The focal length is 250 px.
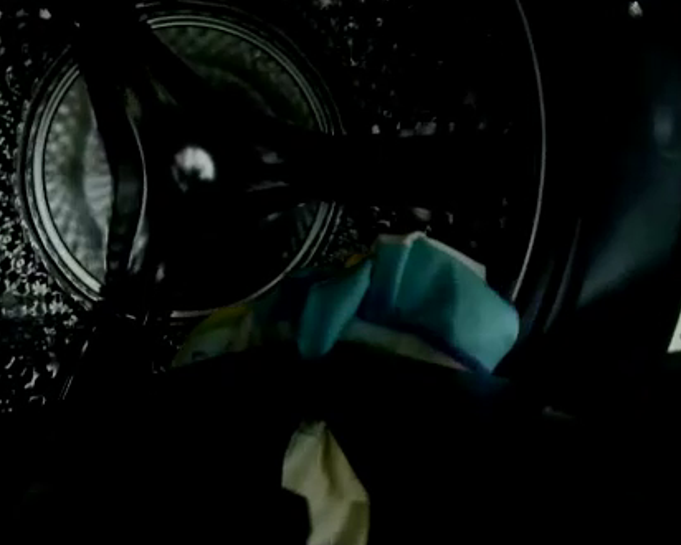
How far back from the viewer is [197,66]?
26.1 centimetres

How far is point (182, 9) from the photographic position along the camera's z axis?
7.49 inches

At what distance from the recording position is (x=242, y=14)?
231 millimetres

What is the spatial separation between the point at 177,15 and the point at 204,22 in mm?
43

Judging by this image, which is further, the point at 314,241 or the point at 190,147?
the point at 314,241

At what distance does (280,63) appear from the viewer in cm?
30.7

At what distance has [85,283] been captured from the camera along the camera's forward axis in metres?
0.270

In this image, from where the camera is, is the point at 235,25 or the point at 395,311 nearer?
the point at 395,311

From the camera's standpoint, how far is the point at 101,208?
248 mm

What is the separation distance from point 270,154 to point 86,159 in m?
0.284

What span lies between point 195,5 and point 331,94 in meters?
0.261

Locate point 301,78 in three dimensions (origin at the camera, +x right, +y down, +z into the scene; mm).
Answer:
(-58, -318, 329)

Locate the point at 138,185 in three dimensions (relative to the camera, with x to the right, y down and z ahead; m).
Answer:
(-0.270, -0.107, 0.255)

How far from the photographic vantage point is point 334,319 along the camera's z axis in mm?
108

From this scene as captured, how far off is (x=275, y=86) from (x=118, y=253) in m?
0.366

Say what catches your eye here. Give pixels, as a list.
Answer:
- blue-and-pale garment (425, 303)

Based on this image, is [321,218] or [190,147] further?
[321,218]

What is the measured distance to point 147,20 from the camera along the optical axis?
172mm
